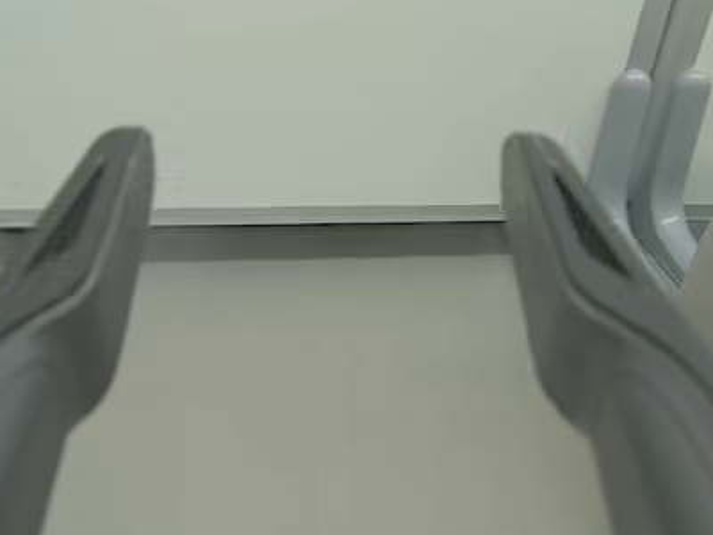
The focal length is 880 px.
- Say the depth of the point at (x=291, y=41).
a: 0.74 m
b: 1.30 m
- a
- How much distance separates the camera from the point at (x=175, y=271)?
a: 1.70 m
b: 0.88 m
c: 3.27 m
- b
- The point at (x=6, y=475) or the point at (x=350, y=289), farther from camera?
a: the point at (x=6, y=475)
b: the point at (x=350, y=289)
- b
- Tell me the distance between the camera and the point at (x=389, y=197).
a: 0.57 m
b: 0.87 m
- b
